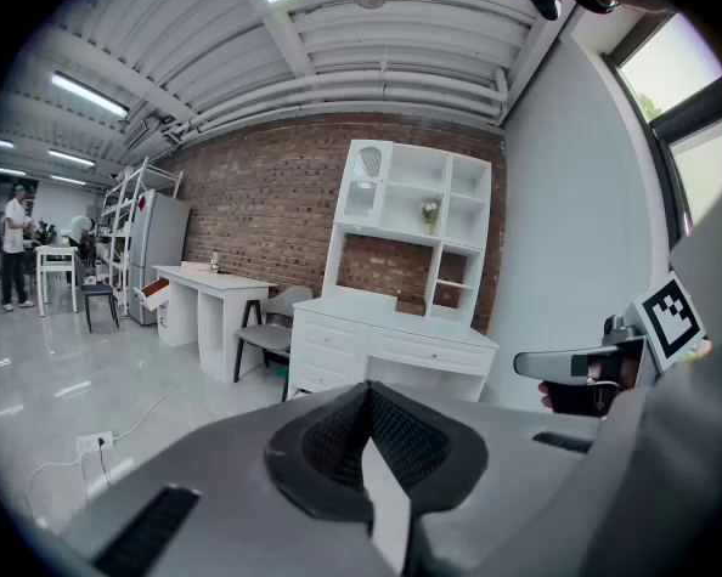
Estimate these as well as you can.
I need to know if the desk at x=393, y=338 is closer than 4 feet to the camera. yes
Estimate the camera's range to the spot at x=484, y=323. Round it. 4 feet
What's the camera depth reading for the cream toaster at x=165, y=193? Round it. No cream toaster in view, so I can't say.
